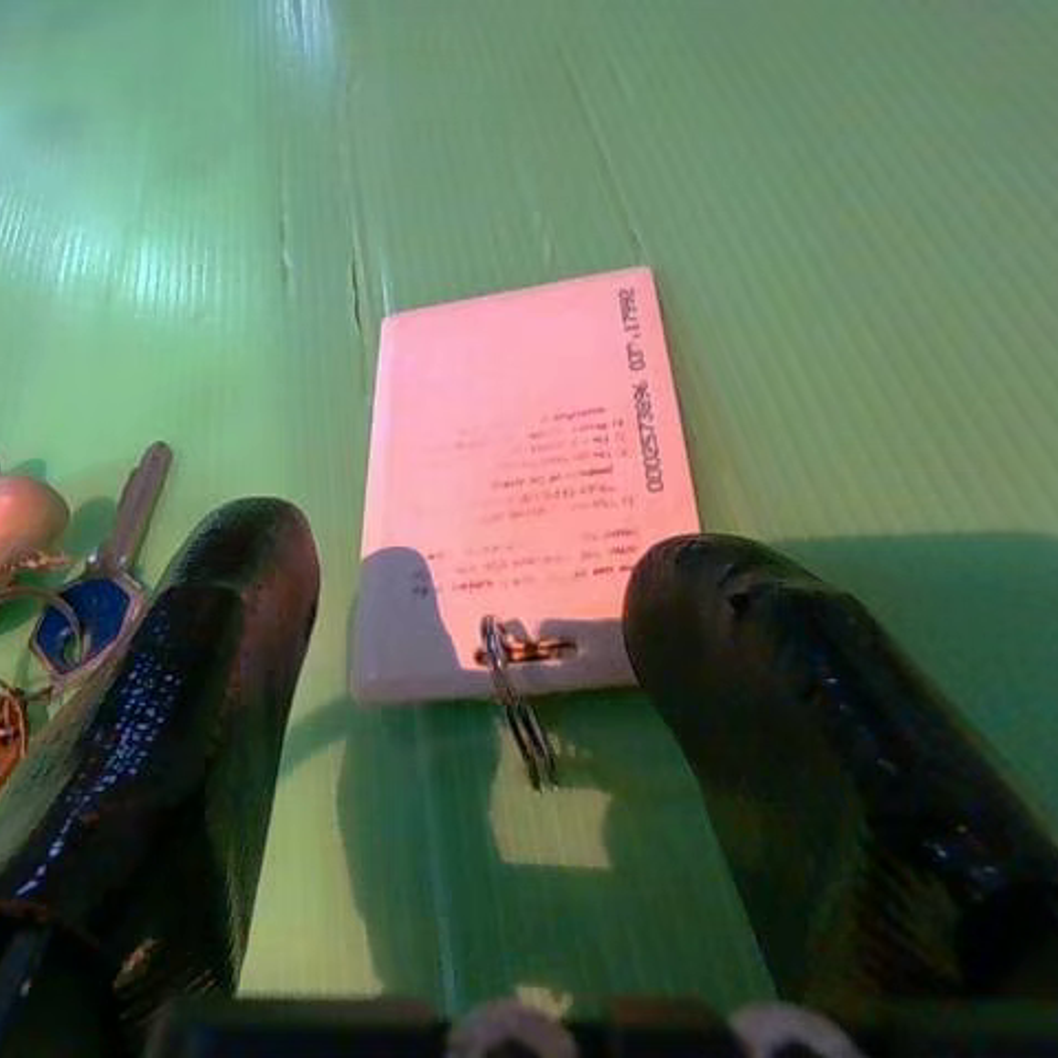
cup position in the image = no cup in view
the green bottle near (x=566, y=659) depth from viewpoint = no green bottle visible
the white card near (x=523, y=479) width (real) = 0.050 m
